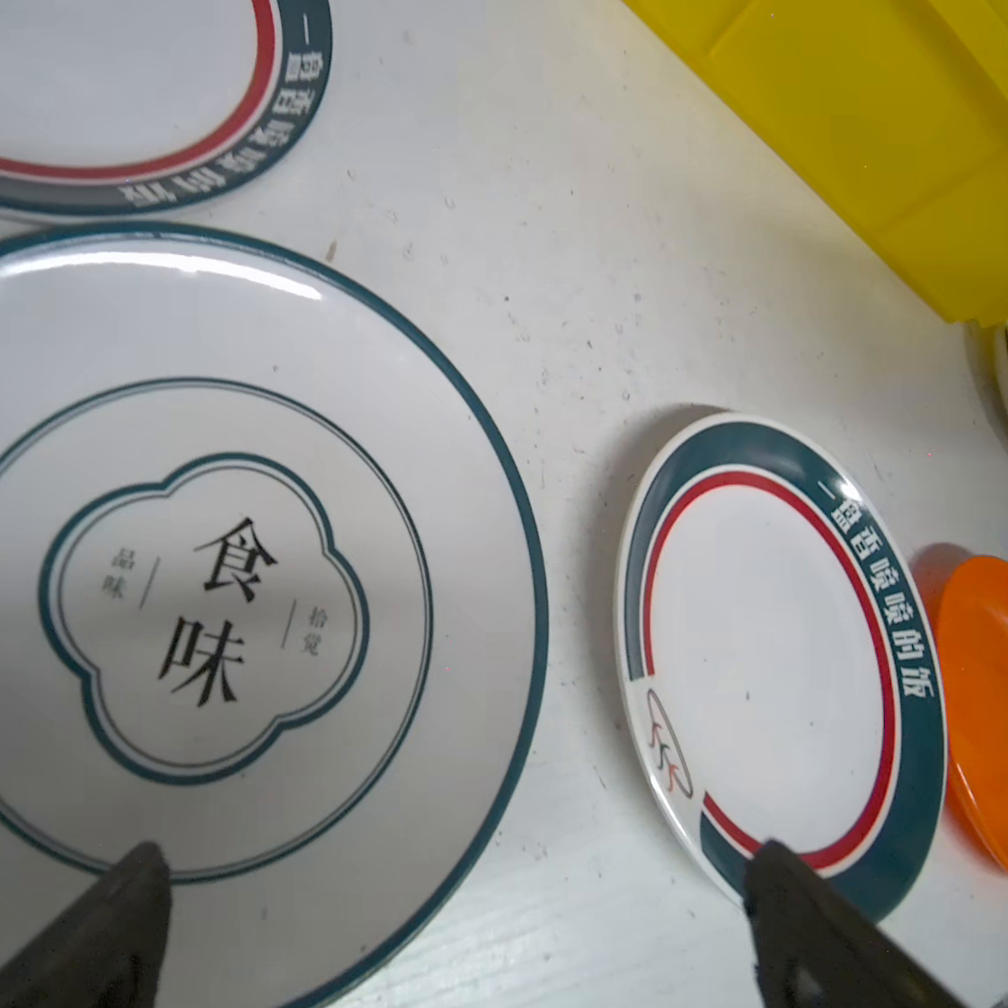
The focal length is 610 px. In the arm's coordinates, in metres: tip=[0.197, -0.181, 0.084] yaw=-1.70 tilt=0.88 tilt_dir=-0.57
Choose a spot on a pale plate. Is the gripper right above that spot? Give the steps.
Pale plate: at (112, 563)
Spot straight below the gripper: (321, 822)
Offset right in the picture ≈ -0.054 m
Offset up in the picture ≈ 0.058 m
Picture right, in the arm's axes = (cos(yaw), sin(yaw)) = (cos(-1.70), sin(-1.70)) = (-0.129, -0.992)
Picture up, in the arm's axes = (-sin(yaw), cos(yaw)) = (0.992, -0.129)
Move = offset right · picture right + offset up · picture up = -0.054 · (-0.129, -0.992) + 0.058 · (0.992, -0.129) = (0.065, 0.046) m
New position = tip + move = (0.197, -0.181) + (0.065, 0.046) = (0.262, -0.135) m
Distance to move = √(0.065² + 0.046²) = 0.080 m
Lined up (within 0.02 m)? 0.080 ≥ 0.02, so no
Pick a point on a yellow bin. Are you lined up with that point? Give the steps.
Yellow bin: at (957, 118)
Spot straight below the gripper: (321, 822)
Offset right in the picture ≈ 0.288 m
Offset up in the picture ≈ 0.293 m
Picture right, in the arm's axes = (cos(yaw), sin(yaw)) = (cos(-1.70), sin(-1.70)) = (-0.129, -0.992)
Picture up, in the arm's axes = (-sin(yaw), cos(yaw)) = (0.992, -0.129)
Move = offset right · picture right + offset up · picture up = 0.288 · (-0.129, -0.992) + 0.293 · (0.992, -0.129) = (0.254, -0.323) m
New position = tip + move = (0.197, -0.181) + (0.254, -0.323) = (0.451, -0.504) m
Distance to move = √(0.254² + (-0.323)²) = 0.411 m
Lined up (within 0.02 m)? 0.411 ≥ 0.02, so no
